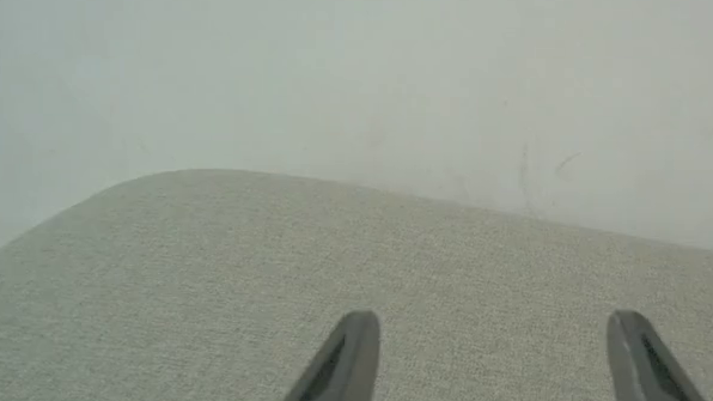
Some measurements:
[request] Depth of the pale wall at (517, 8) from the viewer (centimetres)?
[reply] 45.7
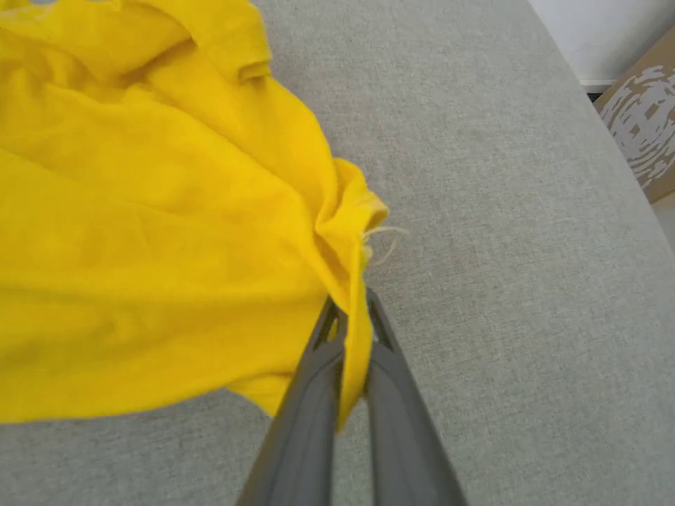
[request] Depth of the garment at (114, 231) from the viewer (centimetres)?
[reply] 12.3
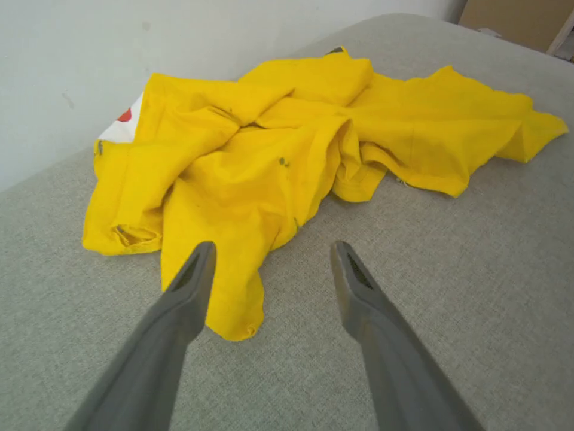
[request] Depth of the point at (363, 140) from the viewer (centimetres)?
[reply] 21.6
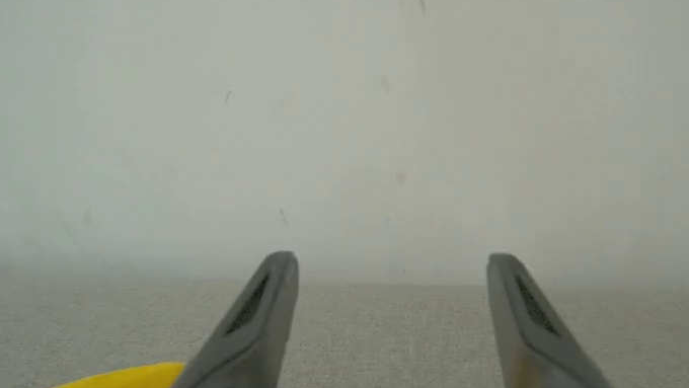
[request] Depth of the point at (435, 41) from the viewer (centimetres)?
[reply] 37.7
